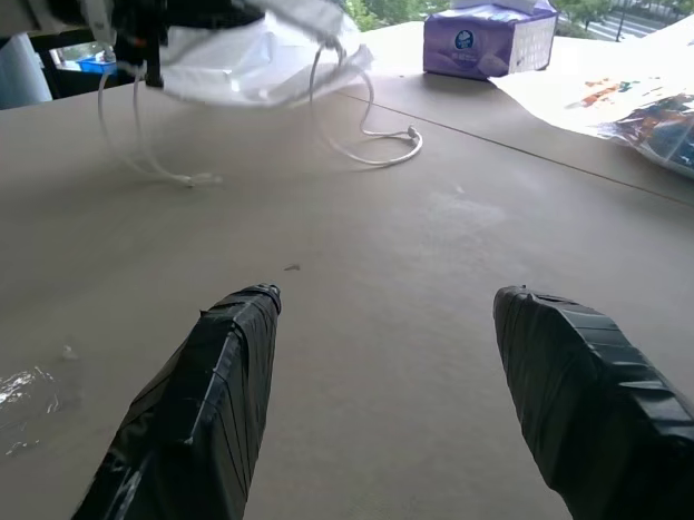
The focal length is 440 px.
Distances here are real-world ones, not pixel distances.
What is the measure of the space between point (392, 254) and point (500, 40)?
1.152 ft

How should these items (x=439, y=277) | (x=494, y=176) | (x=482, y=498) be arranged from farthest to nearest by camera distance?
(x=494, y=176) > (x=439, y=277) > (x=482, y=498)

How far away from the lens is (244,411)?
0.071 m

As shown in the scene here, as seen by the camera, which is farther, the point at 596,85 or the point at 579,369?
the point at 596,85

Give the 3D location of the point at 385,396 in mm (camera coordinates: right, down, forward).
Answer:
(15, 54, 175)

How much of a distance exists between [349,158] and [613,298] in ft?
0.728

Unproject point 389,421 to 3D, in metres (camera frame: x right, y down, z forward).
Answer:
(0.016, 0.061, 0.166)

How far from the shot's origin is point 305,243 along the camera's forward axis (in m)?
0.267

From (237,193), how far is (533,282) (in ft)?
0.680

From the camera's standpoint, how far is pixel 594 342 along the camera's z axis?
0.219 ft

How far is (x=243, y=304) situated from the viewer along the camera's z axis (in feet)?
0.264

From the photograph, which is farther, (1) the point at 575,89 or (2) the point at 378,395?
(1) the point at 575,89

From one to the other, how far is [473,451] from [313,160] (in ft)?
0.881

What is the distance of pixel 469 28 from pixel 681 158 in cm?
29.1

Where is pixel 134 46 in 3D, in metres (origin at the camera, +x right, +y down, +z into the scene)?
(-0.138, -0.139, 0.283)

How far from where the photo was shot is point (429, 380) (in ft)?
0.592

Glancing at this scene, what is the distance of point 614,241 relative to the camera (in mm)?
253

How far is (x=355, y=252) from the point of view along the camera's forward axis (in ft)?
0.842

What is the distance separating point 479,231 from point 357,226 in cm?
7.5

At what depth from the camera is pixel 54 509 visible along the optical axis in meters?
0.142

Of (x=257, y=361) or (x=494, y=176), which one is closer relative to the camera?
(x=257, y=361)

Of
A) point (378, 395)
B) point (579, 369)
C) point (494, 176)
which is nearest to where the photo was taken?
point (579, 369)

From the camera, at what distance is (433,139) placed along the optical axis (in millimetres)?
392
